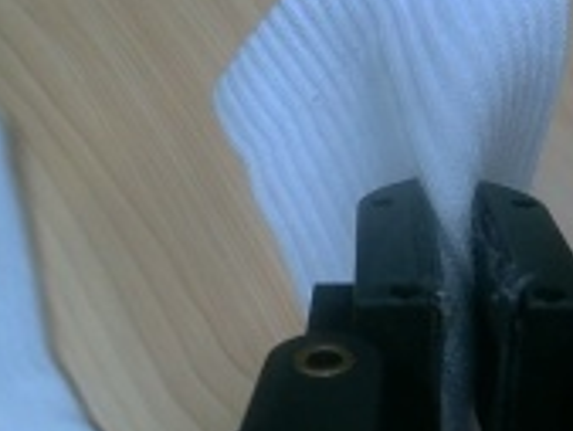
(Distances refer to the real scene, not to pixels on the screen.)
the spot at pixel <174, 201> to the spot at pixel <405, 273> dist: 17.2cm
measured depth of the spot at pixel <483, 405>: 8.3cm
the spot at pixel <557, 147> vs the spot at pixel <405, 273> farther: The spot at pixel <557, 147>
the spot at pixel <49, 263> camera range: 24.0cm
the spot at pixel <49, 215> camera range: 24.8cm
